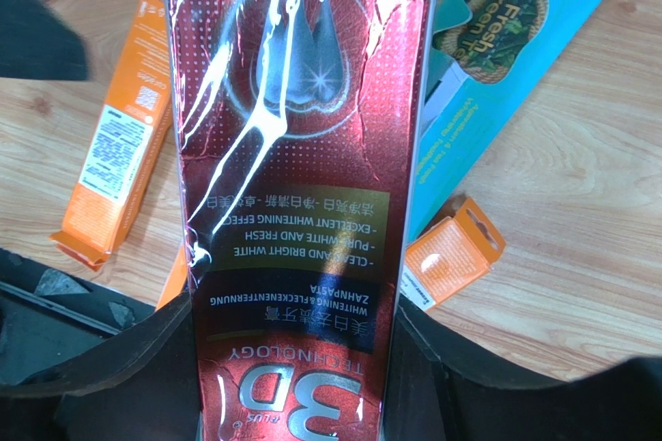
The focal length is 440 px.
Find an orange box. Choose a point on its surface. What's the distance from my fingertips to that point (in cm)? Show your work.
Where the fingertips would meet: at (287, 295), depth ≈ 14.9 cm
Orange box: at (132, 127), depth ≈ 26.9 cm
Forward = object depth - fingertip depth = 26.9 - 14.9 = 12.0 cm
Right of the fingertips ≈ -9.6 cm
Down from the fingertips ≈ -8.9 cm
Total distance = sqrt(forward^2 + right^2 + down^2) = sqrt(12.0^2 + (-9.6)^2 + (-8.9)^2) = 17.8 cm
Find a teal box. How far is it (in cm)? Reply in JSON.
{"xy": [499, 39], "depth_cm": 20.3}
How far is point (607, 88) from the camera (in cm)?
24.2
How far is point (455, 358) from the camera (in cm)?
8.0
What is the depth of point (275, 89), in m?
0.095
